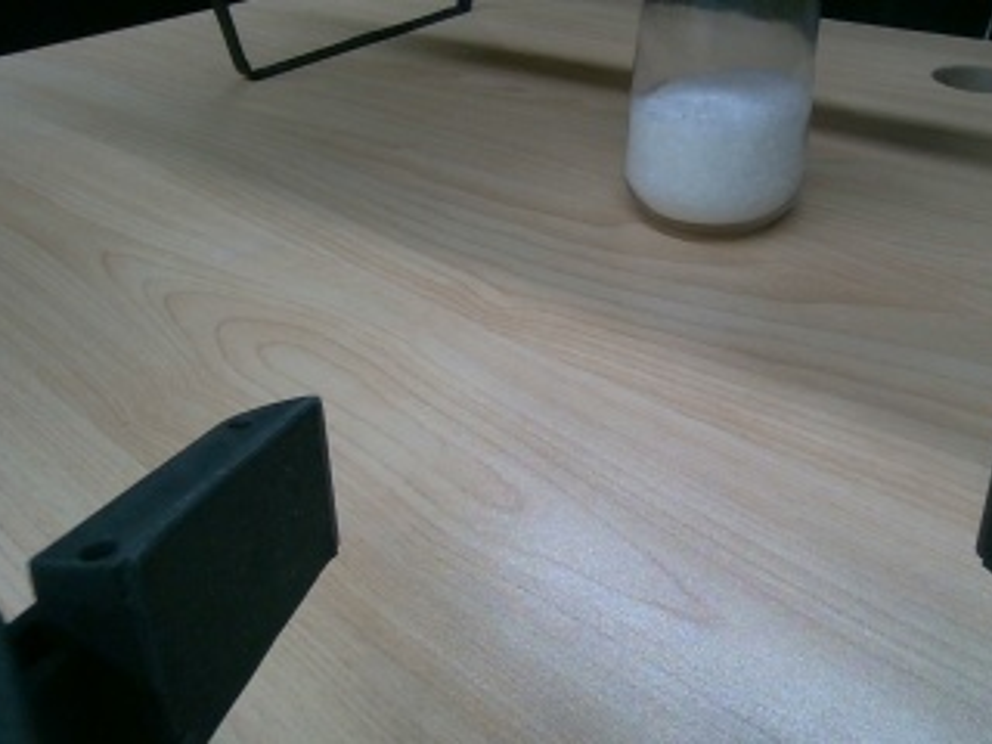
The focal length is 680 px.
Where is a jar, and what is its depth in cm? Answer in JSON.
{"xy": [723, 51], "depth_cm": 18.5}
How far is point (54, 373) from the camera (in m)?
0.16
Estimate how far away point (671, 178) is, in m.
0.20
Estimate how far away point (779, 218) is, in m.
0.22
